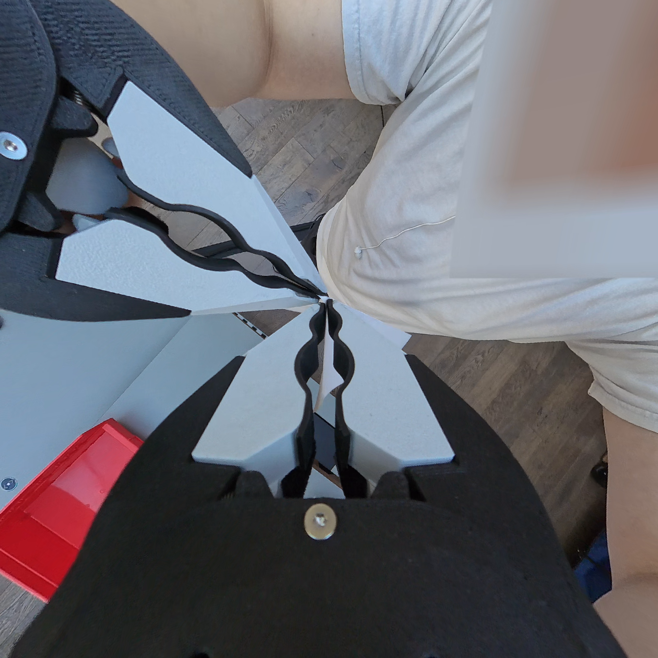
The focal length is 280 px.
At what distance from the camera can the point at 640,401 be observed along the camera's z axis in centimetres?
25.4

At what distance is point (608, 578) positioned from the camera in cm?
161.6

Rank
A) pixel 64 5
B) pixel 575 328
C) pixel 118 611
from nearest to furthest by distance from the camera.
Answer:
pixel 118 611 → pixel 64 5 → pixel 575 328

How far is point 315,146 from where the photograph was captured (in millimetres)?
1539

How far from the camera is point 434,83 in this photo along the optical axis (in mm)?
271

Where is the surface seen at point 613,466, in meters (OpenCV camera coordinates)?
(0.282, 0.136, 0.273)

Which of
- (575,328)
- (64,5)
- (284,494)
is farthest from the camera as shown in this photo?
(284,494)

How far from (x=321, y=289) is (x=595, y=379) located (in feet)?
1.152

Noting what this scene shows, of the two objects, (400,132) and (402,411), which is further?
(400,132)

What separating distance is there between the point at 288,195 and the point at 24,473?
148.2cm

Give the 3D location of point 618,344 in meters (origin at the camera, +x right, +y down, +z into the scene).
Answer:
(0.281, 0.015, 0.268)

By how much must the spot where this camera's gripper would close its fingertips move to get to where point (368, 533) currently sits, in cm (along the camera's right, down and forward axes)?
(0.7, 5.0, -10.4)

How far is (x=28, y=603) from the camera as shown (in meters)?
1.377

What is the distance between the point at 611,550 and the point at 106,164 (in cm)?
45.0

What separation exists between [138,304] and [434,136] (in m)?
0.329

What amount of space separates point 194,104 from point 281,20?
252mm

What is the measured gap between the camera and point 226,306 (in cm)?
11.5

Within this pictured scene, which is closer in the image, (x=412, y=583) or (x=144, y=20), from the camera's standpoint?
(x=412, y=583)

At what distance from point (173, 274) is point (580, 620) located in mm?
130

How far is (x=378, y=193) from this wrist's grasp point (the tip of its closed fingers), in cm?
28.0

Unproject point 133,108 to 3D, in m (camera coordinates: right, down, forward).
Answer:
(-0.058, -0.065, 0.082)

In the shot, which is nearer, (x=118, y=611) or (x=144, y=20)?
(x=118, y=611)

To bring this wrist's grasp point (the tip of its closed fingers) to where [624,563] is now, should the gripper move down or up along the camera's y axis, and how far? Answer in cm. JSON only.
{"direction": "down", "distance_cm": 21.0}

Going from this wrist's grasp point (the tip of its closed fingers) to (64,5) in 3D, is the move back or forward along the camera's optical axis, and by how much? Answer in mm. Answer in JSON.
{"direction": "back", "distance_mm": 84}

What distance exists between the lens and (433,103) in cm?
27.6

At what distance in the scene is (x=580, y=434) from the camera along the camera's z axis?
1952 millimetres

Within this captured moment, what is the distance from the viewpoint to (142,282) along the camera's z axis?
9.8cm
